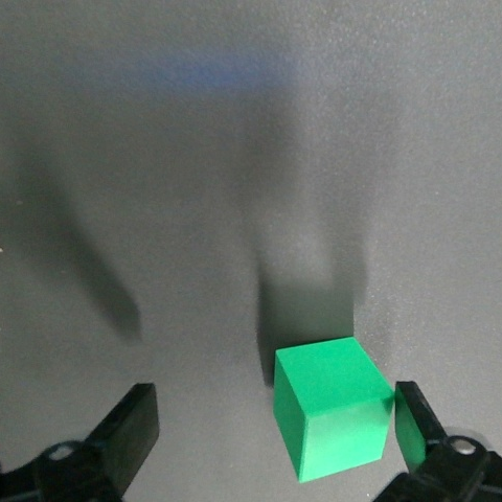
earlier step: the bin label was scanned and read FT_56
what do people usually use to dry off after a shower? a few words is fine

a towel

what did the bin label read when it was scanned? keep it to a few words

it read FT_56

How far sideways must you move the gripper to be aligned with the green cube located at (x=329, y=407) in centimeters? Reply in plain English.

The lateral shift required before the jaws line up with the green cube located at (x=329, y=407) is 2.0 cm right.

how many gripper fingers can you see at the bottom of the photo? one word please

two

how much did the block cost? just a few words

can't tell from the photo

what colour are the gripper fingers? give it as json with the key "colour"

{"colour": "black"}

